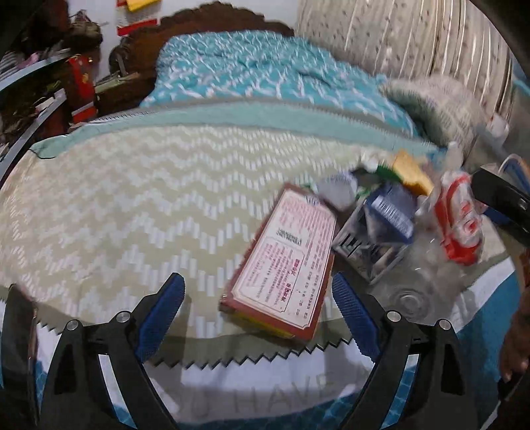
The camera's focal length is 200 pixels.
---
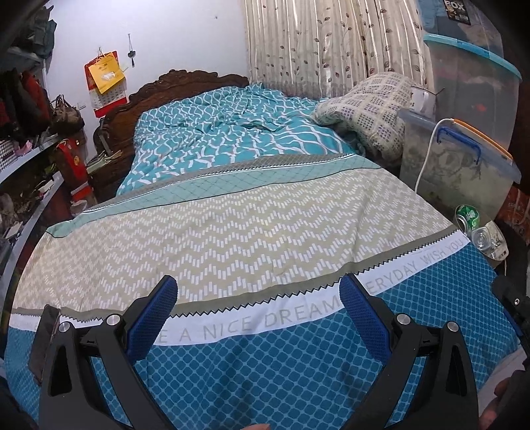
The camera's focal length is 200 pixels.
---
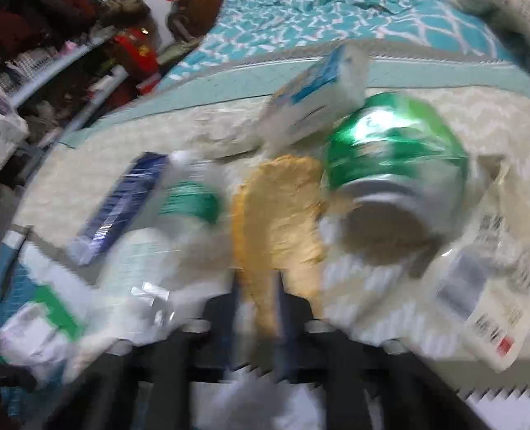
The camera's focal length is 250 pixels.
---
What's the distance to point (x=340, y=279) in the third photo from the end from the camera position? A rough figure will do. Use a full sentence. Looking through the camera, point (x=340, y=279) in the third photo from the end is about 106mm away.
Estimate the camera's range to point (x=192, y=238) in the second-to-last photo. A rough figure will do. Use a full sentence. Looking through the camera, point (x=192, y=238) in the second-to-last photo is about 360mm away.
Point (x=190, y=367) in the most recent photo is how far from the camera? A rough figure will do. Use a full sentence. From the lens, point (x=190, y=367) in the most recent photo is about 61mm away.
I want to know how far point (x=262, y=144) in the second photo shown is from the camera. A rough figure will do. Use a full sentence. The range from the camera to point (x=262, y=144) in the second photo shown is 824mm.
